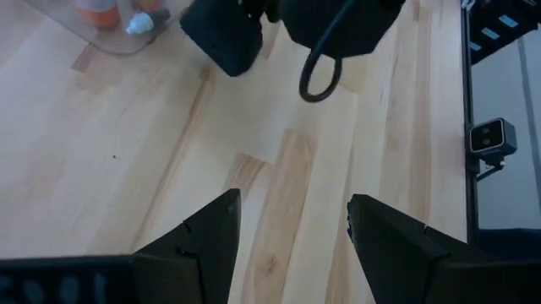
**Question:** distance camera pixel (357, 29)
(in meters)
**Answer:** 0.160 m

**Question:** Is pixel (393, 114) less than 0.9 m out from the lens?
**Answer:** yep

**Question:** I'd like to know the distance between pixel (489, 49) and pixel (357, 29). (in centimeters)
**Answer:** 78.1 cm

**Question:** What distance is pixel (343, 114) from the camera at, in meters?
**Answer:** 0.354 m

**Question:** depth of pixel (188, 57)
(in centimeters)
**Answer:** 30.7 cm

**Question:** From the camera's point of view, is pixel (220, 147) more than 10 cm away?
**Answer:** yep

